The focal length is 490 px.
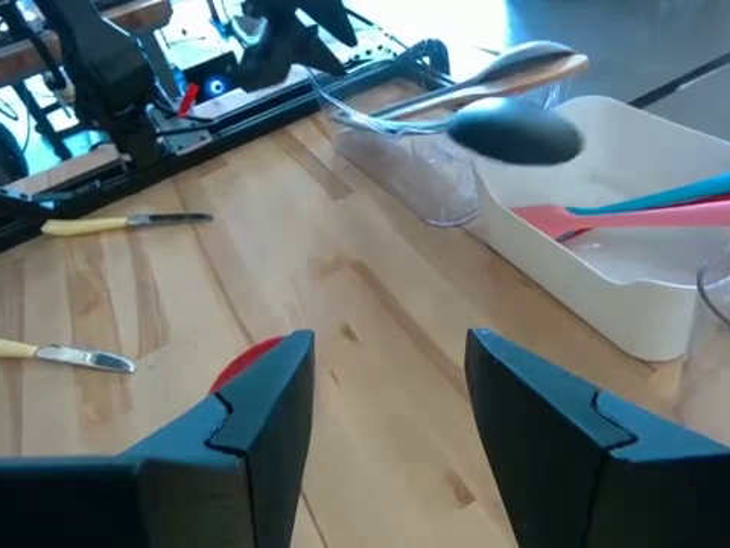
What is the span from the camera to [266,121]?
2.158 feet

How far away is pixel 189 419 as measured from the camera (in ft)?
0.218

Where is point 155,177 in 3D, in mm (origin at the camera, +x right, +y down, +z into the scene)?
(-265, -122, 620)

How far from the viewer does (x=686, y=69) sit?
2185mm

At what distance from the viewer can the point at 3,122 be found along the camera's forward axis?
1.500 m

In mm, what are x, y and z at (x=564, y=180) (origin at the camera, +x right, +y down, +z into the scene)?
(177, -83, 442)

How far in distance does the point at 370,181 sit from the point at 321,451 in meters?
0.301

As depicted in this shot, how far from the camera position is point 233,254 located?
19.19 inches

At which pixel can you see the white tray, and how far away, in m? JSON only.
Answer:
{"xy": [659, 207], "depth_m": 0.345}

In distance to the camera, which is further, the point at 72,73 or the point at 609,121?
the point at 72,73

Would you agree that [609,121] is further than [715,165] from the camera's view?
Yes

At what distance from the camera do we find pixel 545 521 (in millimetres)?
75

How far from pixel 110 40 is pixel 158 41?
3.681ft

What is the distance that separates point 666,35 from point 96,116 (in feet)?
9.191

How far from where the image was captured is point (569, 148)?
12.61 inches

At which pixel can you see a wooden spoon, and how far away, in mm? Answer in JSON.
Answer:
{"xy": [548, 73], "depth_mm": 381}

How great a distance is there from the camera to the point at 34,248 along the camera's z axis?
57.1 centimetres

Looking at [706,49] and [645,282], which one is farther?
[706,49]

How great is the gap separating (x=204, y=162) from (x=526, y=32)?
2.734 metres
